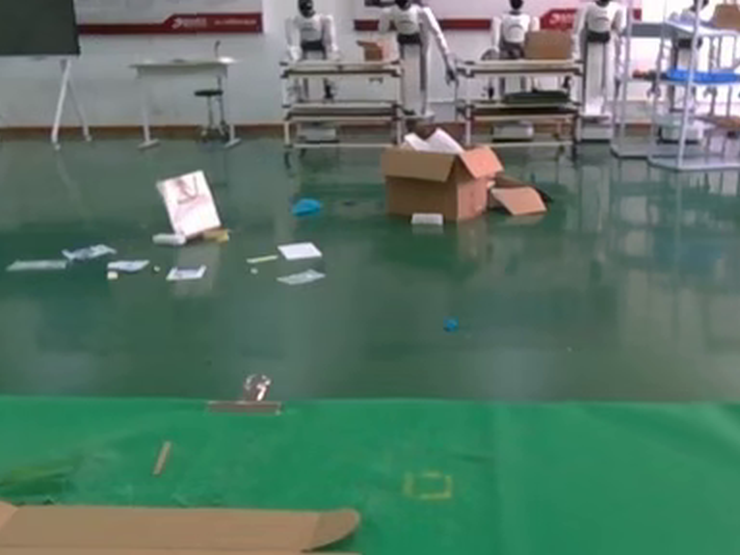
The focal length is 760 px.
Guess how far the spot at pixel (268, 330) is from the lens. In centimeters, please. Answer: 329.6 cm
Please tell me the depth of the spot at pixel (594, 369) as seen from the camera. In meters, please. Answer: 2.900 m
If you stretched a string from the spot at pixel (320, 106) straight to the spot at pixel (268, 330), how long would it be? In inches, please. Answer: 155.0 in
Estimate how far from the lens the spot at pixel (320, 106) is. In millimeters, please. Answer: 6821 mm
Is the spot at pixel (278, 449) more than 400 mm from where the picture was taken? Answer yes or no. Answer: yes
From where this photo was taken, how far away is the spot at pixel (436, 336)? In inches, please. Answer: 126.4 in
